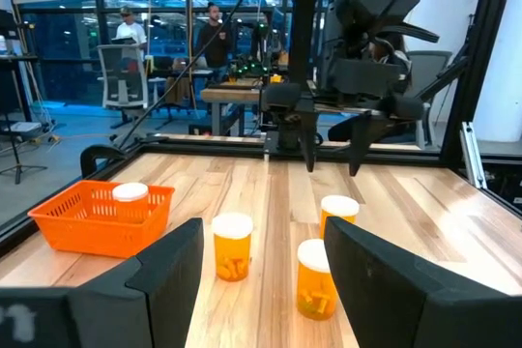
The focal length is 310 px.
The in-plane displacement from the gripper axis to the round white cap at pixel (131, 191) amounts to 15.2 cm to the left and 10.4 cm down.
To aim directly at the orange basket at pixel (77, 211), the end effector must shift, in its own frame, down.
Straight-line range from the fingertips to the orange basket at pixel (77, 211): 42.0 cm.
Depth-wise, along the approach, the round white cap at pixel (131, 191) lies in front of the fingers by 28.6 cm.
